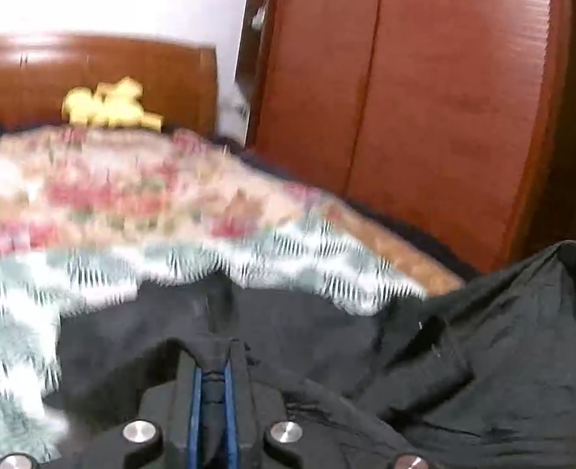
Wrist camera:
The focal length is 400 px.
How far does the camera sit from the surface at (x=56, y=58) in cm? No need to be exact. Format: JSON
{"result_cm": 161}
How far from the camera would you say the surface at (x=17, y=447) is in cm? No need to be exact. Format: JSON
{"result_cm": 30}
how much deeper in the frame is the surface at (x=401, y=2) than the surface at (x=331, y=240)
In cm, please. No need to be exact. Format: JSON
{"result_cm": 18}
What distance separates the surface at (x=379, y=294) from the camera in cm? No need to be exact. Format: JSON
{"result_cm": 83}
